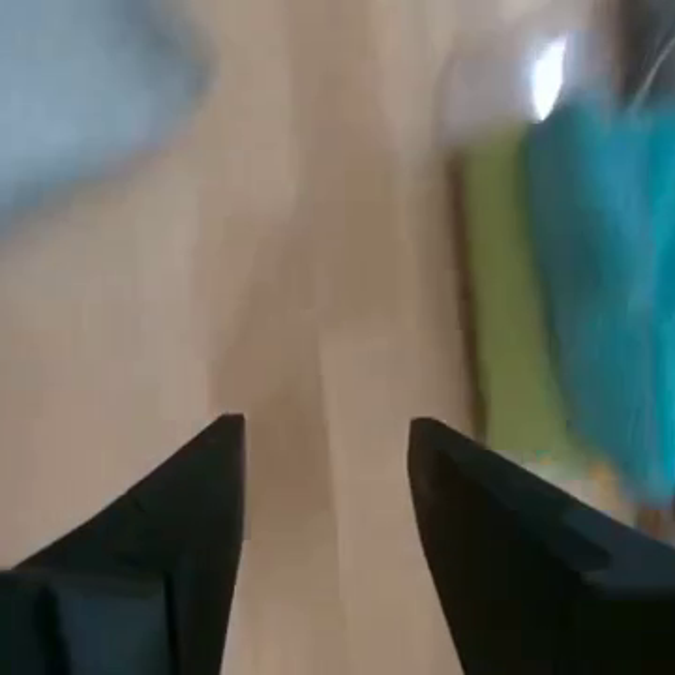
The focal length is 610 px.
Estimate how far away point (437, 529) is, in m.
0.091
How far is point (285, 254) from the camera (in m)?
0.226
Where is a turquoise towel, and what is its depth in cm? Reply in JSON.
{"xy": [621, 329], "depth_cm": 22.3}
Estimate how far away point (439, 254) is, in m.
0.274
